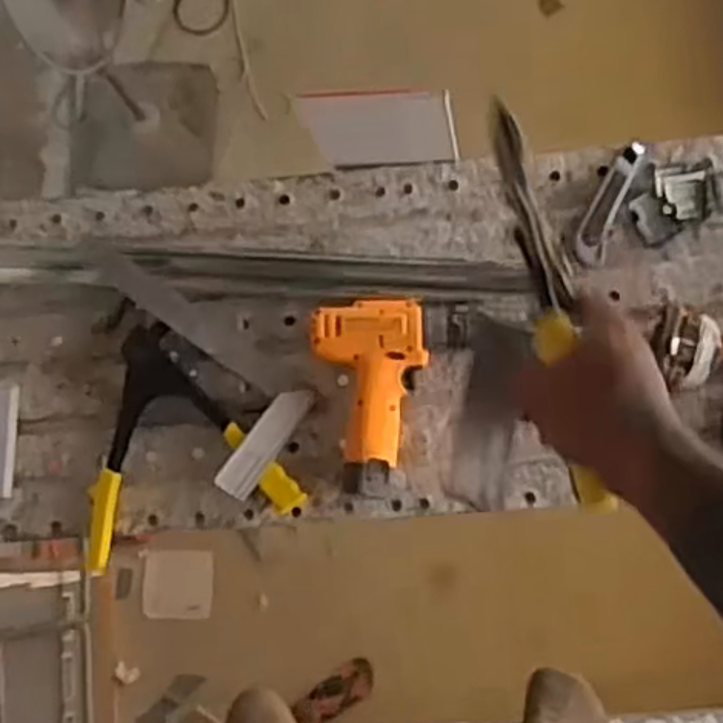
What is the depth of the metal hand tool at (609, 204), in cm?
100.1
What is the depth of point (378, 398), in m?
0.943
